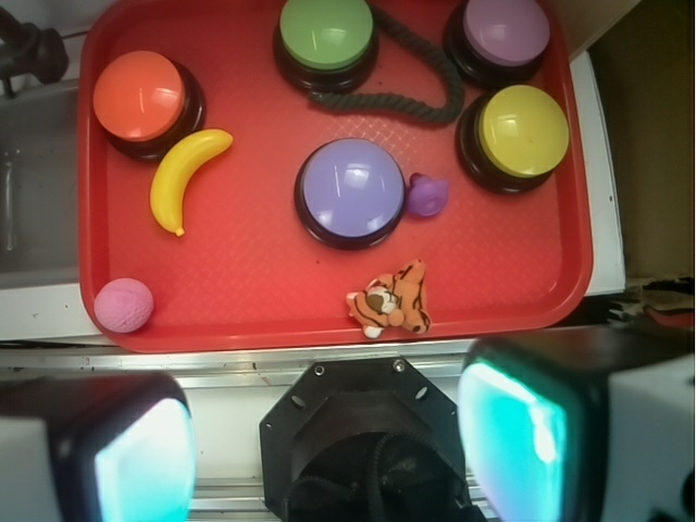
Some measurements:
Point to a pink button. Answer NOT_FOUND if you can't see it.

(506, 30)

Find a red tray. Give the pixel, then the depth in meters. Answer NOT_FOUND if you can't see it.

(230, 310), 0.291m

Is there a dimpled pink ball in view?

yes

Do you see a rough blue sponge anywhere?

no

